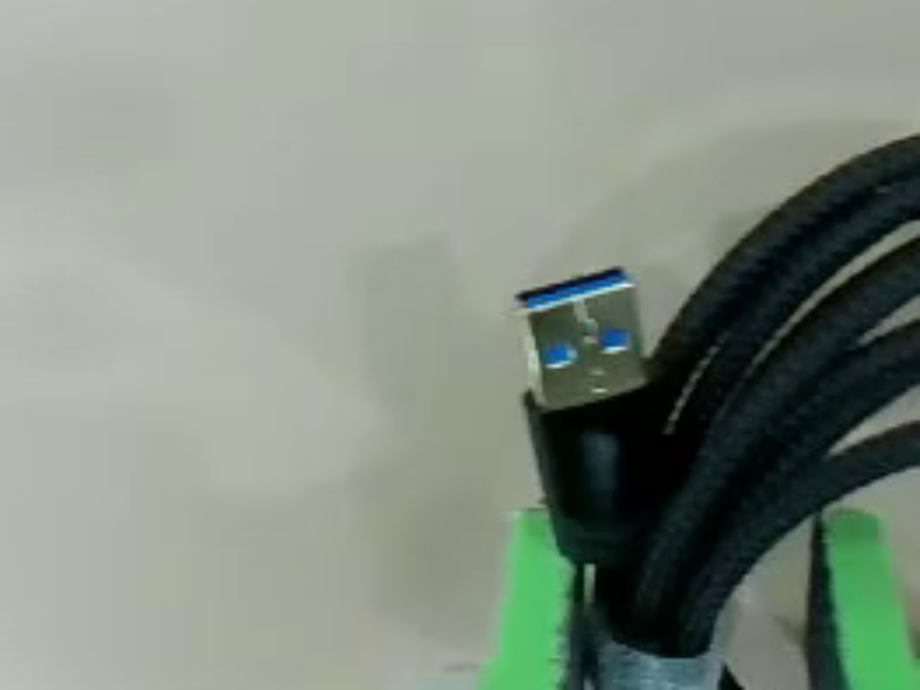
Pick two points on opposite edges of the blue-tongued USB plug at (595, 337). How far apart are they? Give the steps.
True span: about 1.2 cm
Edge pixels: (528, 348), (642, 331)
Span in the image = sqrt((642 - 528)^2 + (348 - 331)^2) = 115 px
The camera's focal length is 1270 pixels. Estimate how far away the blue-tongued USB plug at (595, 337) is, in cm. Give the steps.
Depth = focal length * true span / span in the image = 1270 * 1.2 / 115 = 13.3 cm
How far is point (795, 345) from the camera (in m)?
0.133
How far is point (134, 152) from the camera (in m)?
0.172
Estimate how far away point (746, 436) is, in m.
0.133
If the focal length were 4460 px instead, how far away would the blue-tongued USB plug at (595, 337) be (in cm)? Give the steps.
Depth = focal length * true span / span in the image = 4460 * 1.2 / 115 = 46.5 cm
